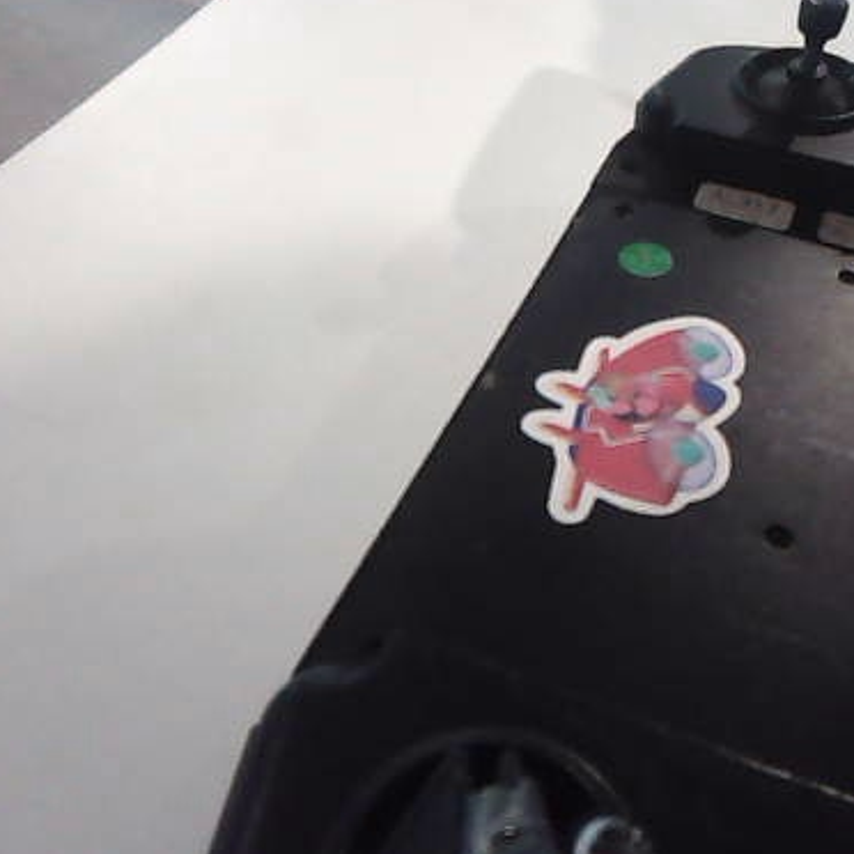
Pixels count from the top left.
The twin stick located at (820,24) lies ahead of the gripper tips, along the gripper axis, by 6.2 in.
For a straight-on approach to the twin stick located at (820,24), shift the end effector 2.2 in right and 1.5 in up.
